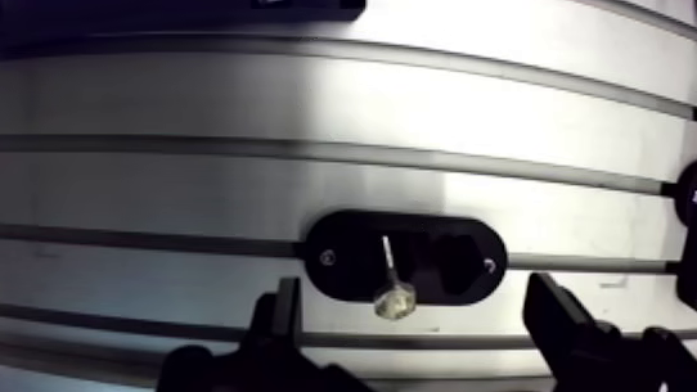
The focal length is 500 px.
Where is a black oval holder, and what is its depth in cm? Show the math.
Position in the image: (346, 261)
Opposite edges: (298, 254), (508, 261)
Size in the image = sqrt((508 - 298)**2 + (261 - 254)**2) = 210 px
Actual size ~ 10.8 cm
Distance = focal length * actual size / size in the image = 500 * 10.8 / 210 = 25.7 cm
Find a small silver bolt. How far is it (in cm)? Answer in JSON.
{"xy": [391, 283], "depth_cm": 20.4}
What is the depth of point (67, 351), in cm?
25.7
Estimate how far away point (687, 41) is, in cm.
22.2
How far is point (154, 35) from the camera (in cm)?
21.4
